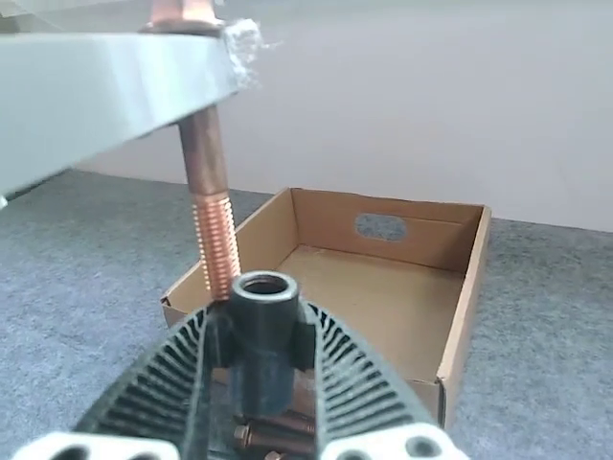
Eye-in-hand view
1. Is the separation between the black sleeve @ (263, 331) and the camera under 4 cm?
No.
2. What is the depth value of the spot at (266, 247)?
Around 39 cm.
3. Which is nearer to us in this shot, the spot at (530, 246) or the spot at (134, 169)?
The spot at (530, 246).
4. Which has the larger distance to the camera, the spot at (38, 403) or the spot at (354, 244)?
The spot at (354, 244).
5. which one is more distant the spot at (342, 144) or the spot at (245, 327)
The spot at (342, 144).
